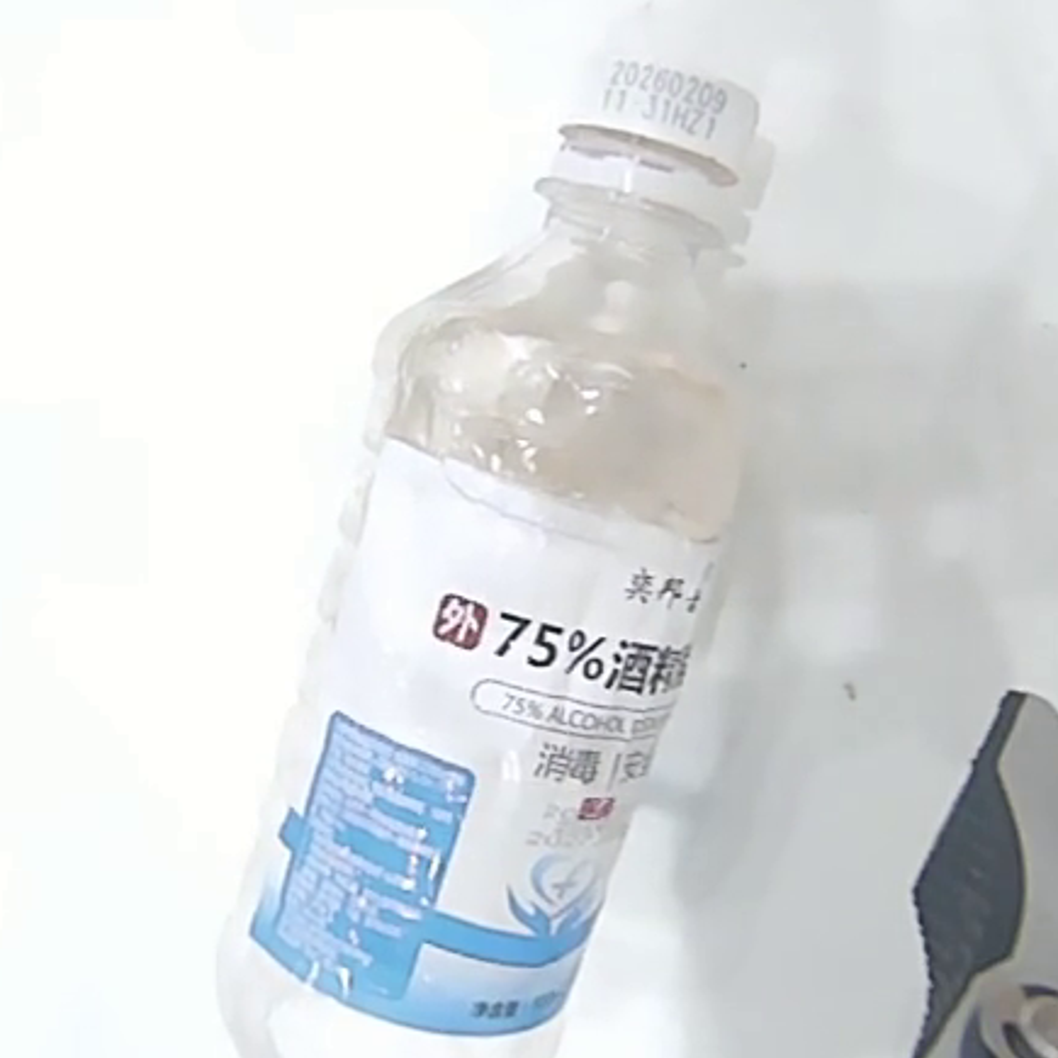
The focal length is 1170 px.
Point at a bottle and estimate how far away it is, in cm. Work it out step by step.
Position in the image: (519, 597)
Edge pixels: (338, 552), (695, 646)
Span in pixels = √((695 - 338)² + (646 - 552)²) = 369 px
Real span ≈ 5.7 cm
Distance from the camera = focal length × real span / span in pixels = 1170 × 5.7 / 369 = 18.1 cm
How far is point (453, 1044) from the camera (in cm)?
19.1
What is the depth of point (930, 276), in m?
0.21
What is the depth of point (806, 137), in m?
0.20
